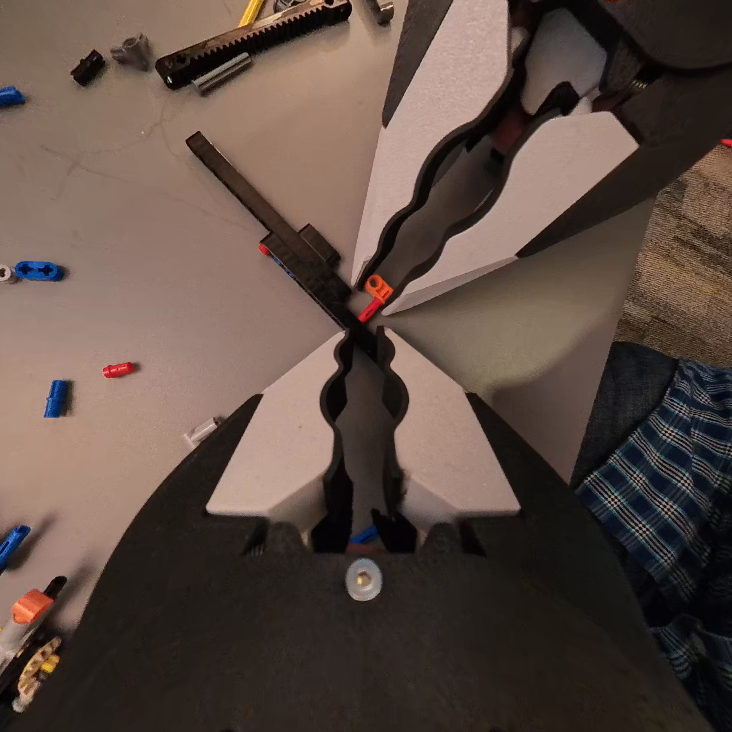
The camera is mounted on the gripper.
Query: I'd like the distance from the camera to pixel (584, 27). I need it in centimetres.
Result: 8.7 centimetres.
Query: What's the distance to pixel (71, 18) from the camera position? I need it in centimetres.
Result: 14.3 centimetres.
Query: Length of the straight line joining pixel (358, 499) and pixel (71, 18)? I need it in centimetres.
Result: 26.2 centimetres.
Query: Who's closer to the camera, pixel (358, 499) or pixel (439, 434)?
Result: Pixel (439, 434).
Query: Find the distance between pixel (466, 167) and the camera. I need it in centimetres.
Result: 17.0 centimetres.
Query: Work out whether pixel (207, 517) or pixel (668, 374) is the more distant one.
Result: Pixel (668, 374).
